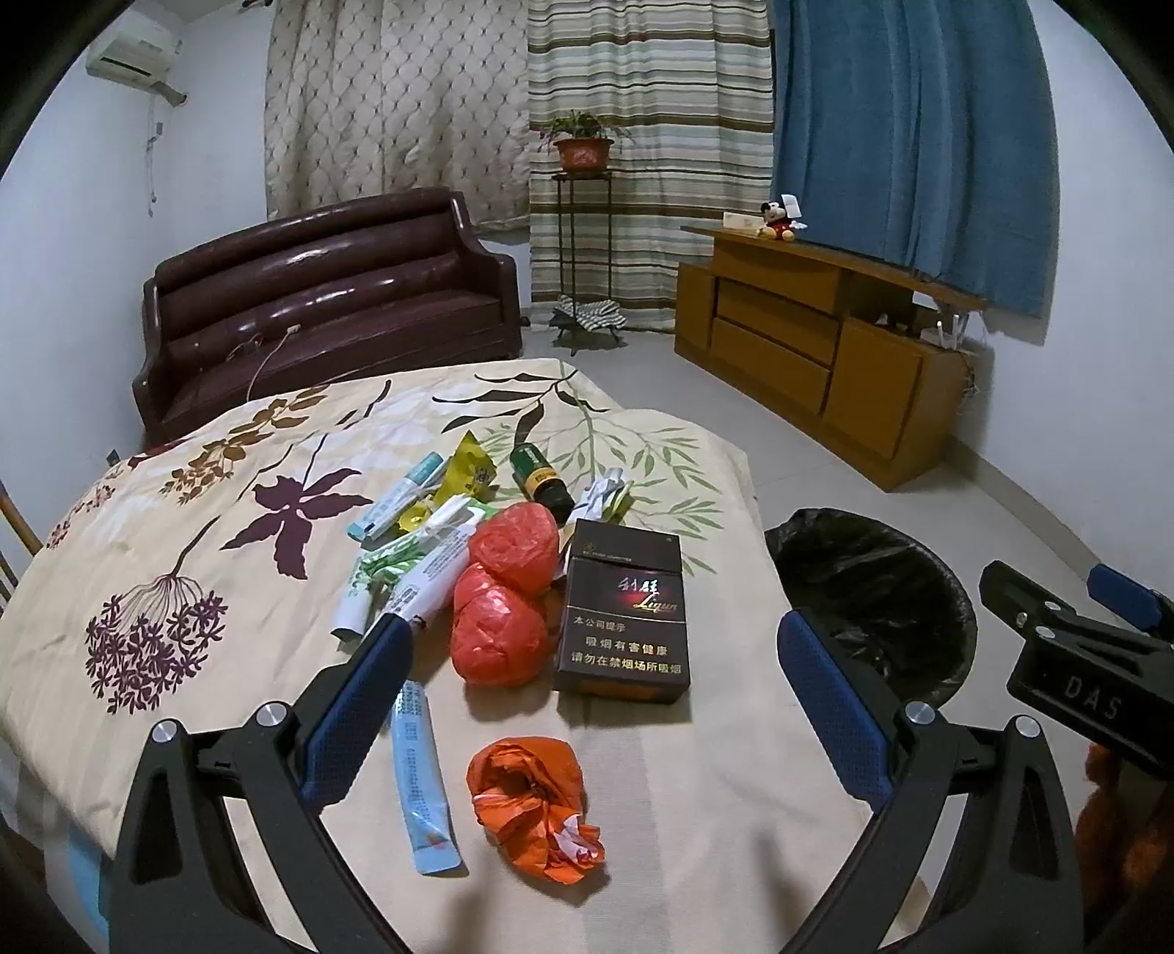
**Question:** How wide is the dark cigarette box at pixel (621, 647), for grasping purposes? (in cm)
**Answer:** My estimate is 5.4 cm.

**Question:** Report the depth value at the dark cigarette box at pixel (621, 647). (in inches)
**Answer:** It's about 7.1 in away.

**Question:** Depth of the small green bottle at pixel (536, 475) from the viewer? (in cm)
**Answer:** The camera is 29.6 cm from the small green bottle at pixel (536, 475).

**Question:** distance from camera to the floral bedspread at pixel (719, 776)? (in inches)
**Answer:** 6.1 in from the camera.

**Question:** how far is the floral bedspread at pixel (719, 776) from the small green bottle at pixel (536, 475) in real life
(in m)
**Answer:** My estimate is 0.212 m.

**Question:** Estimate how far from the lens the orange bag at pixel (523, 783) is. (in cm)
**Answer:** Maybe 13.1 cm.

